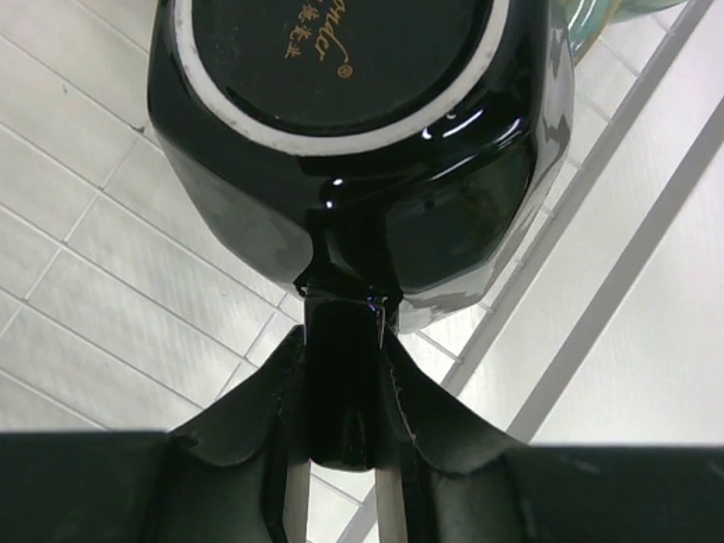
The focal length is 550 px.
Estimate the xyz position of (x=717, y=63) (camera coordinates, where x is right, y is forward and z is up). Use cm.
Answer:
(20.3, 31.8, 11.9)

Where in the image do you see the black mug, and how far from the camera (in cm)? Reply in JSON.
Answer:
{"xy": [359, 102], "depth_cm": 7.7}

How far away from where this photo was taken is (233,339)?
26.8cm

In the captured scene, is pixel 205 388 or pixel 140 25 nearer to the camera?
pixel 140 25

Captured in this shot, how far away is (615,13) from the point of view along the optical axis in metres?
0.20

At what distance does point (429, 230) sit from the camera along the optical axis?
0.09 metres

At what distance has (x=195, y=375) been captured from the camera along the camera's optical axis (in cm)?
26.6

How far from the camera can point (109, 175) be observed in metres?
0.24

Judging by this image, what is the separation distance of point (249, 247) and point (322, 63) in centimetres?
3.3

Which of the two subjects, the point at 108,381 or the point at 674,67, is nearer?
the point at 108,381

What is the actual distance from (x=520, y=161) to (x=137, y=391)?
0.23 meters

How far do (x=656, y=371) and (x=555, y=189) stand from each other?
131 millimetres

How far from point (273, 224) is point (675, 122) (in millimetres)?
311

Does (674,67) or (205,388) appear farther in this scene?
(674,67)

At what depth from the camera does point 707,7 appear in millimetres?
312

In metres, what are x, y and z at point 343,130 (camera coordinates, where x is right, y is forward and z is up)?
(-0.003, 0.077, 0.020)

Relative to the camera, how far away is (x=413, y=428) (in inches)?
3.16

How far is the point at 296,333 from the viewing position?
13.9cm
